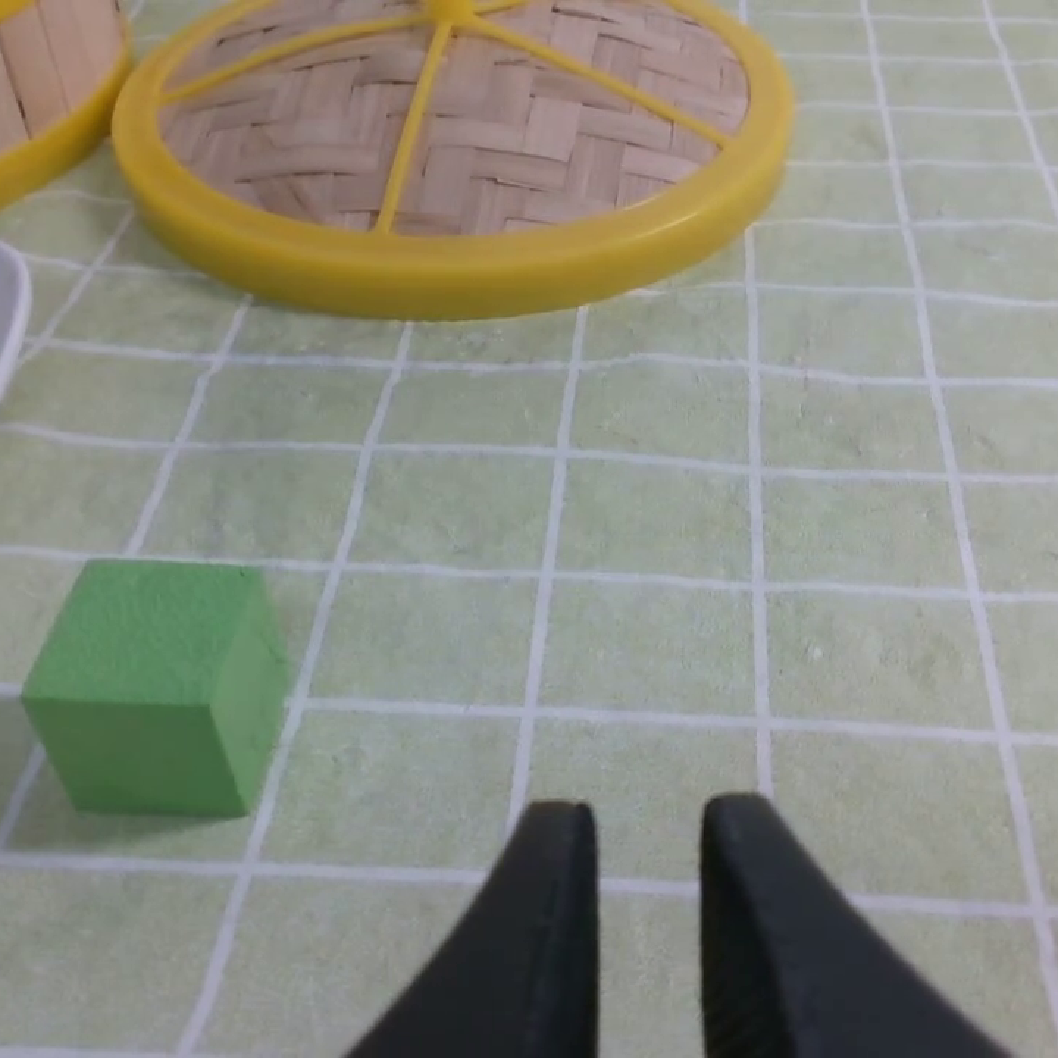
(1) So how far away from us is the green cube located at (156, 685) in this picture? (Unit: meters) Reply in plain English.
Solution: The range from the camera to the green cube located at (156, 685) is 0.238 meters.
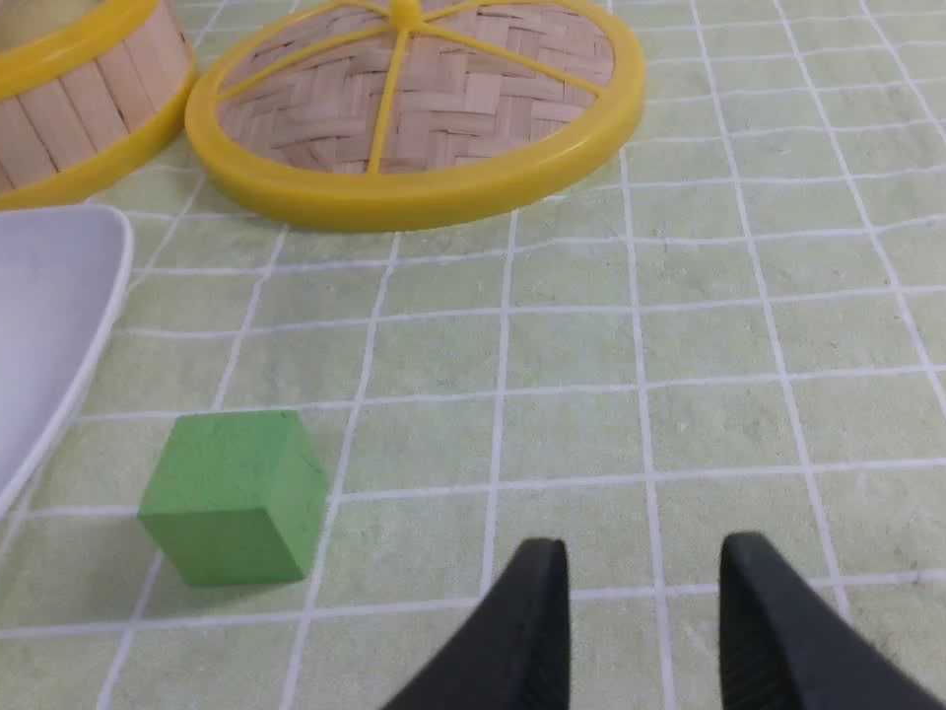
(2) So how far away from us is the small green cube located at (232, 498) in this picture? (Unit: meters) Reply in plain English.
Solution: The range from the camera to the small green cube located at (232, 498) is 0.235 meters.
